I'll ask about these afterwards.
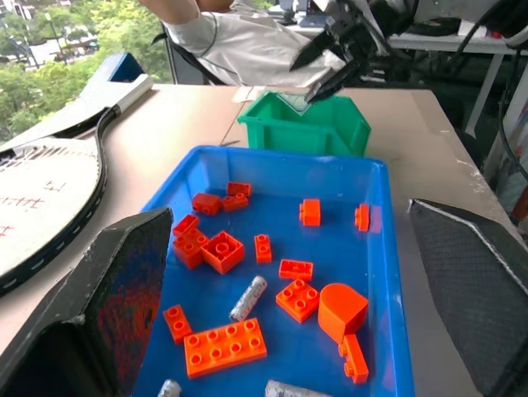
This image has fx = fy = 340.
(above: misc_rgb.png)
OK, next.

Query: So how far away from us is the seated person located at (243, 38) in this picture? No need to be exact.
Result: 97 centimetres
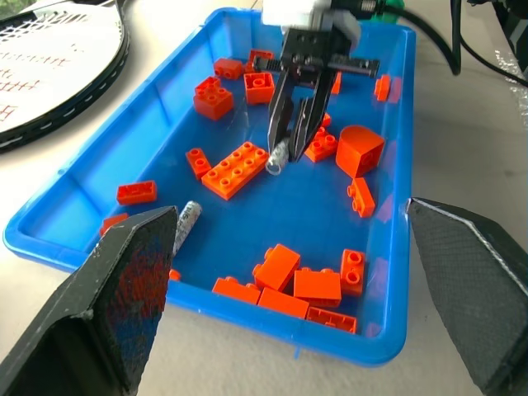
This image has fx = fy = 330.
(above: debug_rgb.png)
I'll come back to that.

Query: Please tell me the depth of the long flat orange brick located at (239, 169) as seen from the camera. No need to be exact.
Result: 27 centimetres
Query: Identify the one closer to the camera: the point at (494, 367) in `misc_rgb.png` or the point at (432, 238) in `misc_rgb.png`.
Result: the point at (494, 367) in `misc_rgb.png`
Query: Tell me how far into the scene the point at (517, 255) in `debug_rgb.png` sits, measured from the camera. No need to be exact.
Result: 6 centimetres
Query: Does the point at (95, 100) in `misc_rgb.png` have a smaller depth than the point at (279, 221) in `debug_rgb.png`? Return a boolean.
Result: false
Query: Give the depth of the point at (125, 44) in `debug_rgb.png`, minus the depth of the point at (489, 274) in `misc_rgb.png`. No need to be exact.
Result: 36 centimetres
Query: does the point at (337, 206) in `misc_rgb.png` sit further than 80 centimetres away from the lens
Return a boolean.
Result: false
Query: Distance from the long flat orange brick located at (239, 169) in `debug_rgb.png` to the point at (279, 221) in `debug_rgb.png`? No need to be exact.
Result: 6 centimetres
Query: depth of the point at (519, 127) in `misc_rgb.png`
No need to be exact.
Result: 127 centimetres
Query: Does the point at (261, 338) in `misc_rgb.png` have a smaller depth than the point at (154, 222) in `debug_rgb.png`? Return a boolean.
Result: false
